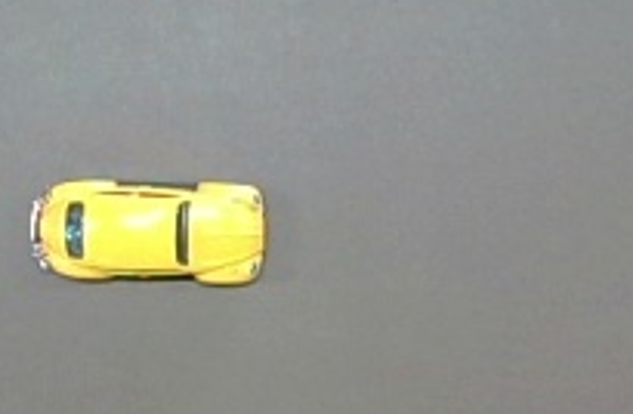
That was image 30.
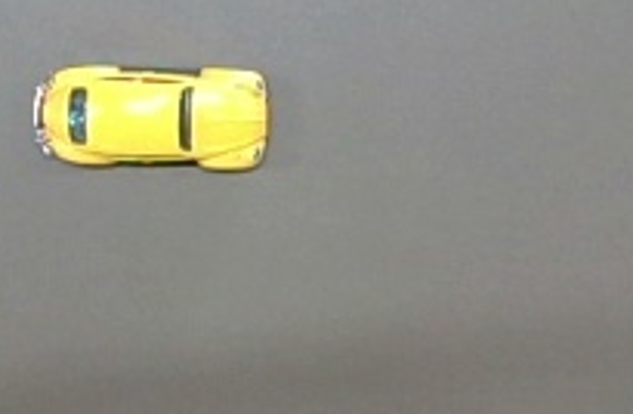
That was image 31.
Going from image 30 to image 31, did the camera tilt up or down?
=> Down
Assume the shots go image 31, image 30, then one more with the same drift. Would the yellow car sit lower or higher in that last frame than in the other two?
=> Lower
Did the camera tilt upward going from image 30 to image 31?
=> No
